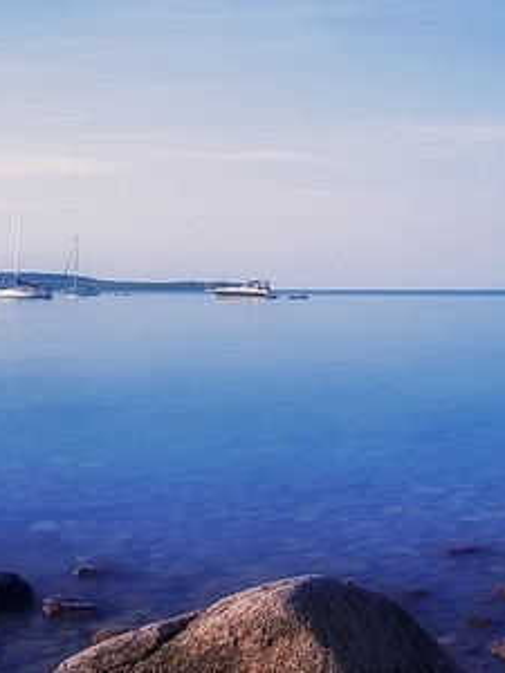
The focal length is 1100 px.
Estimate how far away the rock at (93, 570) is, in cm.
1119.5
